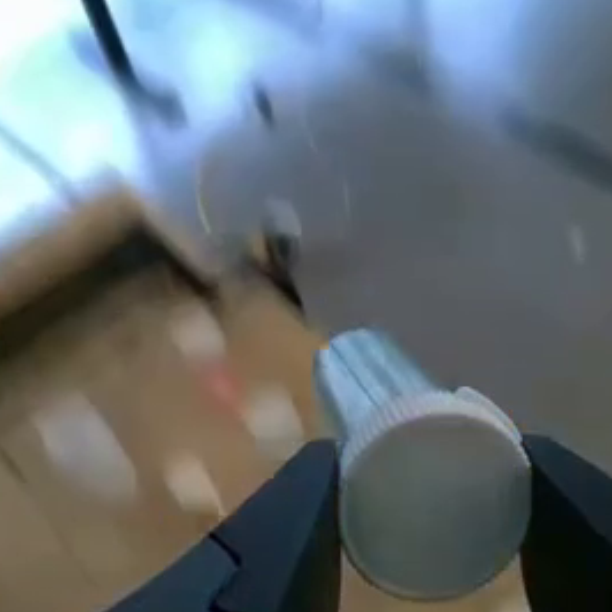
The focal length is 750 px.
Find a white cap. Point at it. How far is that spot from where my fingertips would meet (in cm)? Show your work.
Where the fingertips would meet: at (436, 469), depth ≈ 10.9 cm
White cap: at (435, 468), depth ≈ 9.5 cm
Ahead = object depth − fingertip depth = 9.5 − 10.9 = -1.4 cm
Right of the fingertips ≈ -0.1 cm
Down from the fingertips ≈ -0.3 cm
Distance = √(ahead² + right² + down²) = √((-1.4)² + (-0.1)² + (-0.3)²) = 1.4 cm
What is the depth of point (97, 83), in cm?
270.8
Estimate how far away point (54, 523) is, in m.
0.60
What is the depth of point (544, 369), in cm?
167.1
